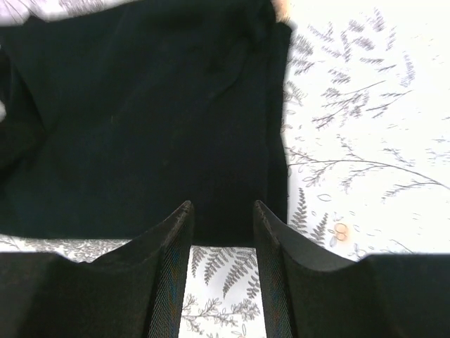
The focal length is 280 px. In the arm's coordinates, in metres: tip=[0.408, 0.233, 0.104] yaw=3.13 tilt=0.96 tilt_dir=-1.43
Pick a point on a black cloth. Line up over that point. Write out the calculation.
Black cloth: pixel (144, 105)
Going straight down, the gripper lands at: (242, 202)
Gap right in the image ≈ -0.085 m
Gap up in the image ≈ 0.083 m
Image right, in the arm's axes = (cos(yaw), sin(yaw)) = (cos(3.13), sin(3.13)) = (-1.000, 0.012)
Image up, in the arm's axes = (-sin(yaw), cos(yaw)) = (-0.012, -1.000)
Move = gap right × image right + gap up × image up = -0.085 × (-1.000, 0.012) + 0.083 × (-0.012, -1.000) = (0.084, -0.084) m
Target = tip + move = (0.408, 0.233) + (0.084, -0.084) = (0.492, 0.149) m
Distance to move = √(0.084² + (-0.084)²) = 0.119 m
Already lined up (within 0.02 m)? 0.119 ≥ 0.02, so no
